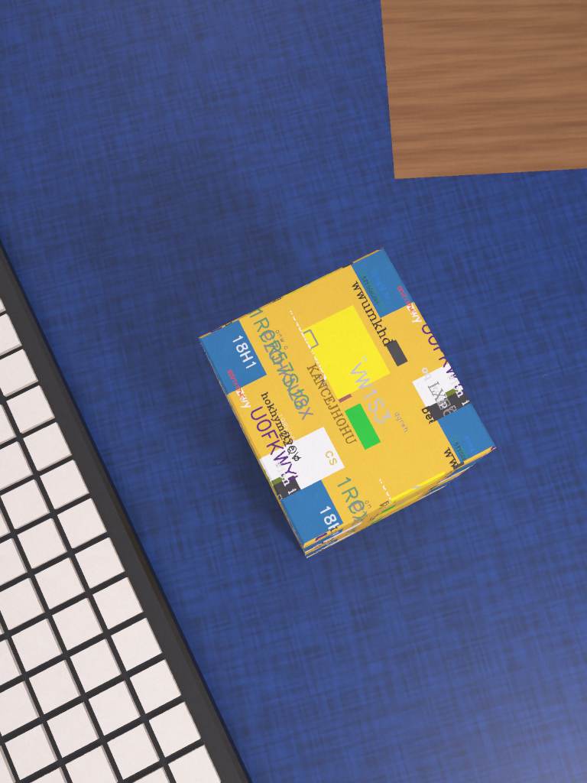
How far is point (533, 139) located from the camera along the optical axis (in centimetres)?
43.3

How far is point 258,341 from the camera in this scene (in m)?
0.29

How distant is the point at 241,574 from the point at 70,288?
6.27 inches

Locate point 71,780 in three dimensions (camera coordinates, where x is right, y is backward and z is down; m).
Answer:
(-0.092, -0.361, 0.160)

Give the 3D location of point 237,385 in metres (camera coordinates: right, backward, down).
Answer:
(-0.018, -0.285, -0.002)

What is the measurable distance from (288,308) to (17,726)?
0.701 feet

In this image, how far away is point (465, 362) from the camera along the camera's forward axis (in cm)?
41.0

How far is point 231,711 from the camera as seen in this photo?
1.242 ft

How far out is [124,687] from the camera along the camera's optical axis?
365 mm

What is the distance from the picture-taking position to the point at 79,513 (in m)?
0.38

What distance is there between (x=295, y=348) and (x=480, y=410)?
5.79 inches

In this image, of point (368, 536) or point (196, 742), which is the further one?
point (368, 536)

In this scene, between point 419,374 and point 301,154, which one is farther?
point 301,154

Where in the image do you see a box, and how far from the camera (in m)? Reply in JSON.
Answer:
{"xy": [346, 401], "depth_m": 0.283}

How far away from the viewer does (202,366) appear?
41.2 cm

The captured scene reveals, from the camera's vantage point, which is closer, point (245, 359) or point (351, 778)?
point (245, 359)

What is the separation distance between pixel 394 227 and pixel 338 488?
188 mm

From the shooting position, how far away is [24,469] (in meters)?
0.39
